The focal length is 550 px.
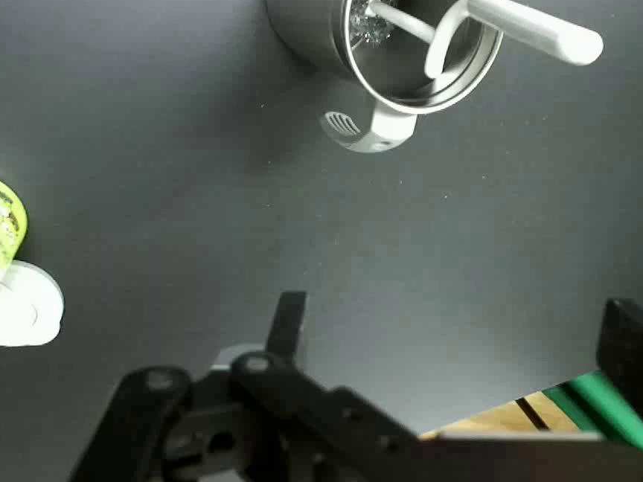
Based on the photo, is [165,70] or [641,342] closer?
[641,342]

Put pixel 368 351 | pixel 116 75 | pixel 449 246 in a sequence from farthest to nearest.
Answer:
pixel 368 351
pixel 449 246
pixel 116 75

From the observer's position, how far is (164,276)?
54.3 centimetres

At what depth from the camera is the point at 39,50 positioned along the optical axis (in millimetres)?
438

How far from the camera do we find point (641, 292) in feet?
2.32

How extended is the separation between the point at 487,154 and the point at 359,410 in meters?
0.52

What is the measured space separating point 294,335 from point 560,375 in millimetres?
719

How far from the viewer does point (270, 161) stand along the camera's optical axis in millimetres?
516

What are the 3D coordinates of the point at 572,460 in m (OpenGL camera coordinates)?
(0.042, -0.037, -0.088)

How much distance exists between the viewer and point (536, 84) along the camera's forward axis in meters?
0.54

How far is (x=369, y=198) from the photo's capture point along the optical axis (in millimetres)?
557

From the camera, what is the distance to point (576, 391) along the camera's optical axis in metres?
1.05

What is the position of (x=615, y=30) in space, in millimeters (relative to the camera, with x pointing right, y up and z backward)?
(295, 212, -538)

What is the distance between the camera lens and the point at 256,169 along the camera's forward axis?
51.7cm

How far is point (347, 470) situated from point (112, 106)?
0.45 meters

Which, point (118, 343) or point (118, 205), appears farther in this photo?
point (118, 343)

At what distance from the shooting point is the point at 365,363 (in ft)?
2.14

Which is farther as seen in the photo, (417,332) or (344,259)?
(417,332)

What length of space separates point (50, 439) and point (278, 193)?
0.36m

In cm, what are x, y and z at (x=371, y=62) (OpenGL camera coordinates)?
(3.8, 13.3, -40.8)

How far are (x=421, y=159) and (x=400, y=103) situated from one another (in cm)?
26.8

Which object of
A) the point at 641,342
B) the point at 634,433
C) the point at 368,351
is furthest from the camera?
the point at 634,433

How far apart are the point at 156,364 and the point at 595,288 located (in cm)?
54.3
